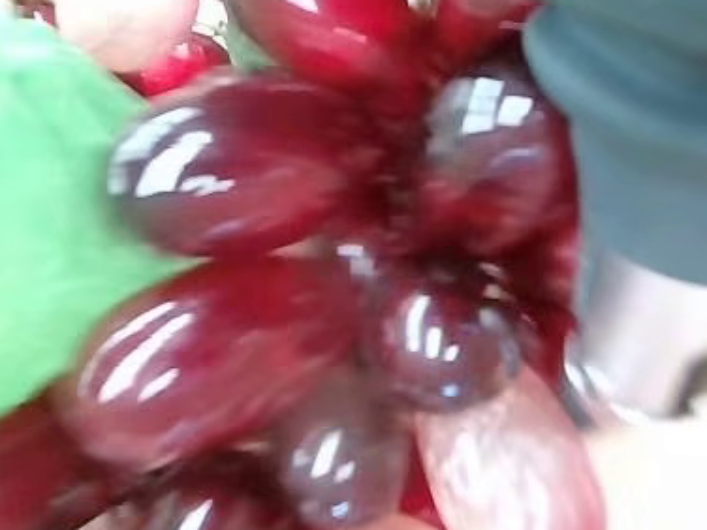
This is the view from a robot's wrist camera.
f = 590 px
The distance from the camera to the spot at [40, 269] is 94 mm.
The distance from the camera to the spot at [548, 171] is 79 mm.
The distance from the camera to the spot at [0, 279] is 92 mm.
The distance from the camera to the spot at [290, 389] is 90 mm.
